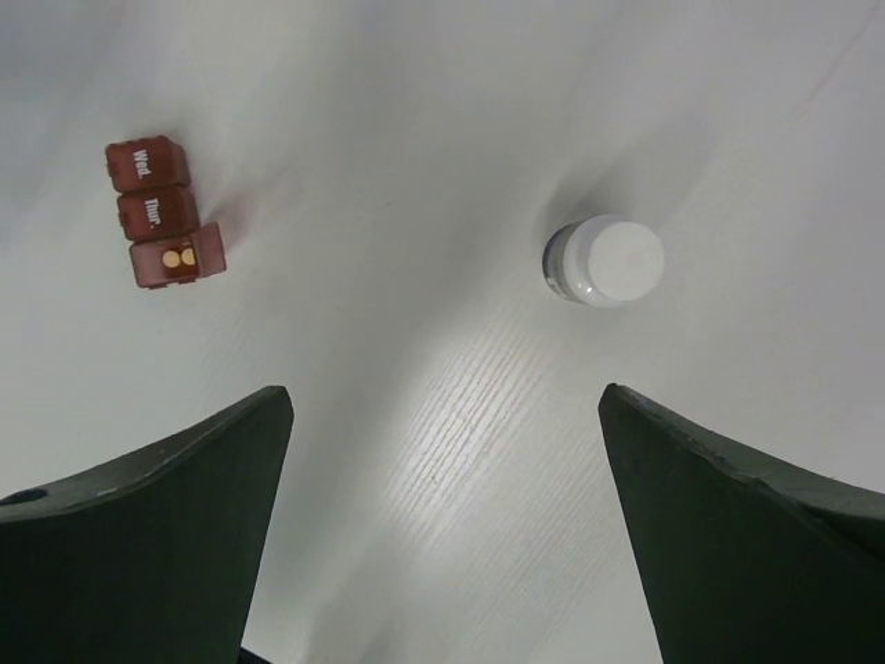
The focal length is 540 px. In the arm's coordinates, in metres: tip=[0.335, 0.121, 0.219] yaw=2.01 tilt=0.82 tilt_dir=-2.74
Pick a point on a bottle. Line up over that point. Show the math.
Bottle: pixel (603, 262)
Where the gripper would land: (436, 339)
Gap right in the image ≈ 0.081 m
Gap up in the image ≈ 0.044 m
Image right, in the arm's axes = (cos(yaw), sin(yaw)) = (cos(2.01), sin(2.01)) = (-0.425, 0.905)
Image up, in the arm's axes = (-sin(yaw), cos(yaw)) = (-0.905, -0.425)
Move = gap right · image right + gap up · image up = 0.081 · (-0.425, 0.905) + 0.044 · (-0.905, -0.425) = (-0.074, 0.055) m
New position = tip + move = (0.335, 0.121) + (-0.074, 0.055) = (0.261, 0.176) m
Distance to move = √((-0.074)² + 0.055²) = 0.092 m
Lined up before moving (within 0.02 m)? 0.092 ≥ 0.02, so no
